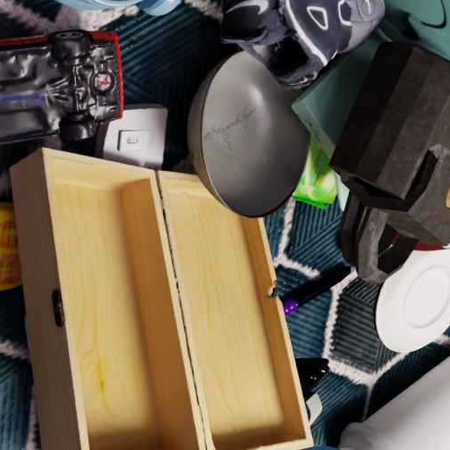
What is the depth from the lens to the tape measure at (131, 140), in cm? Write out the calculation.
Edge pixels: (97, 136), (165, 136)
True size across the line of sight ≈ 6.0 cm
Size in the image = 165 − 97 = 68 px
Focal length ≈ 820 px
Depth = focal length × true size / size in the image = 820 × 6.0 / 68 = 72.4 cm
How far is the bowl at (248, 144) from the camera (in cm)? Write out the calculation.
Edge pixels: (244, 51), (244, 217)
True size across the line of sight ≈ 15.0 cm
Size in the image = 217 − 51 = 166 px
Depth = focal length × true size / size in the image = 820 × 15.0 / 166 = 74.1 cm
